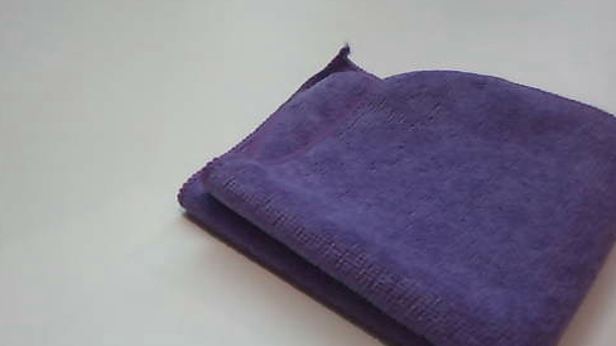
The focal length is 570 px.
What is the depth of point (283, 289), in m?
0.232
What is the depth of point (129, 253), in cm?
24.9
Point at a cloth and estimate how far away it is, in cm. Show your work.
Pixel: (427, 207)
Opposite edges: (292, 97), (588, 289)
Apparent size = √((588 - 292)² + (289 - 97)²) = 353 px
Physical size ≈ 15.7 cm
Distance = focal length · physical size / apparent size = 570 · 15.7 / 353 = 25.4 cm
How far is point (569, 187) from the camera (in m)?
0.229
